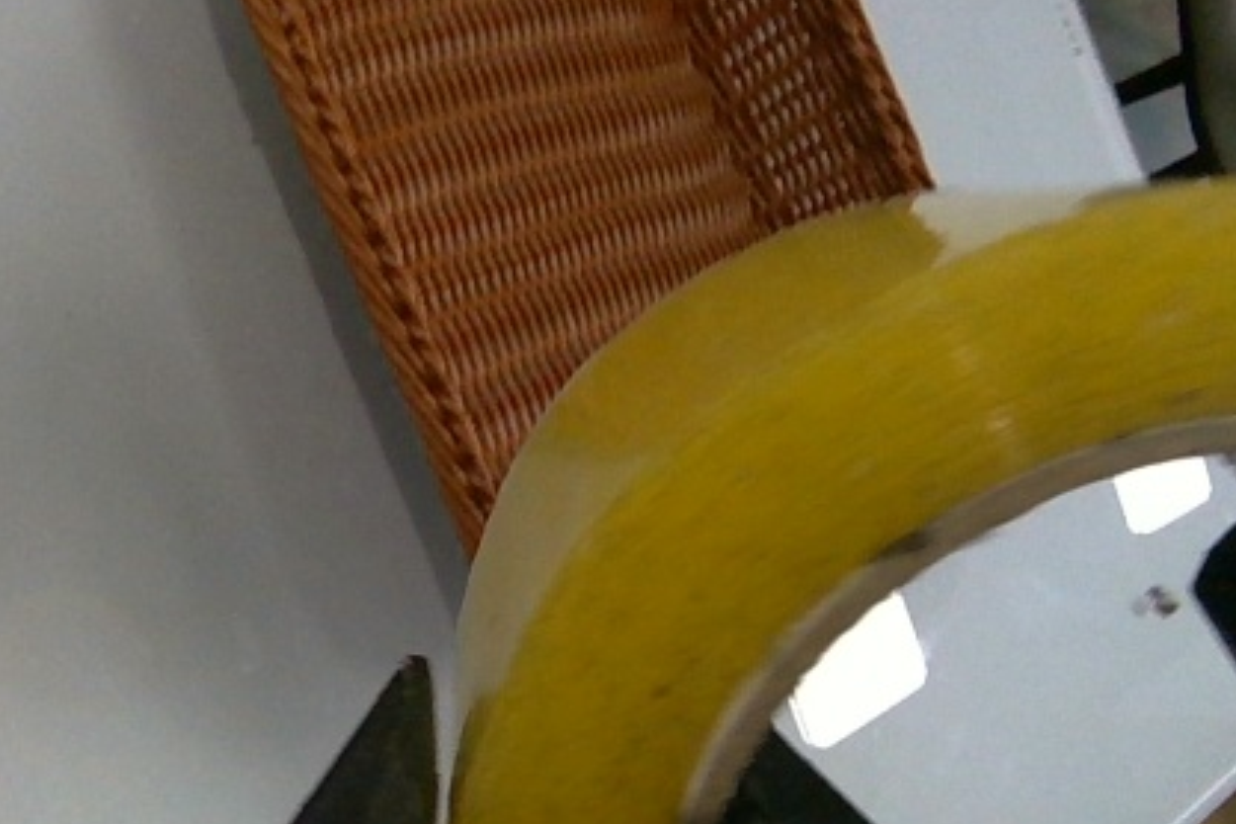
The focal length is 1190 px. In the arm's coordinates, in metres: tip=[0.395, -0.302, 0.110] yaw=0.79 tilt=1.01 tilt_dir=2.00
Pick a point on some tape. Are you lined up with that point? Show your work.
Tape: at (875, 386)
Going straight down, the gripper lands at: (552, 710)
Error right in the picture ≈ -0.006 m (measured in the arm's xy plane; from this camera angle, the point appears right of the landing spot)
Error up in the picture ≈ 0.012 m
Picture right, in the arm's axes = (cos(yaw), sin(yaw)) = (cos(0.79), sin(0.79)) = (0.704, 0.710)
Picture up, in the arm's axes = (-sin(yaw), cos(yaw)) = (-0.710, 0.704)
Move = error right · picture right + error up · picture up = -0.006 · (0.704, 0.710) + 0.012 · (-0.710, 0.704) = (-0.013, 0.004) m
New position = tip + move = (0.395, -0.302) + (-0.013, 0.004) = (0.382, -0.298) m
Length of the move = √((-0.013)² + 0.004²) = 0.014 m
Lined up (within 0.02 m)? 0.014 < 0.02, so yes
